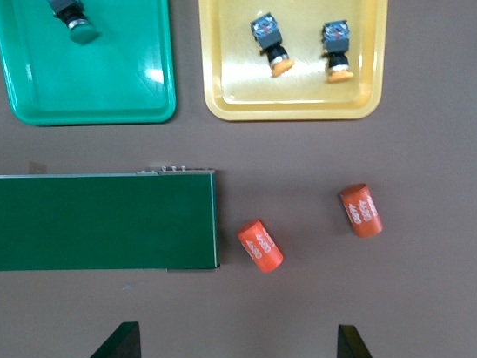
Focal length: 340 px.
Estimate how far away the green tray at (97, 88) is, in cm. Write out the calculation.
True size: about 25.5 cm
Edges: (1, 62), (172, 62)
Size in the image = 172 - 1 = 171 px
Distance from the camera = focal length * true size / size in the image = 340 * 25.5 / 171 = 50.7 cm
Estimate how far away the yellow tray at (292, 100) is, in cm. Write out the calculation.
True size: about 26.7 cm
Edges: (202, 60), (383, 60)
Size in the image = 383 - 202 = 181 px
Distance from the camera = focal length * true size / size in the image = 340 * 26.7 / 181 = 50.2 cm
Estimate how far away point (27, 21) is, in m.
0.50
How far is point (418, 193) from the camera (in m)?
0.57
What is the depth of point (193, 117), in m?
0.54
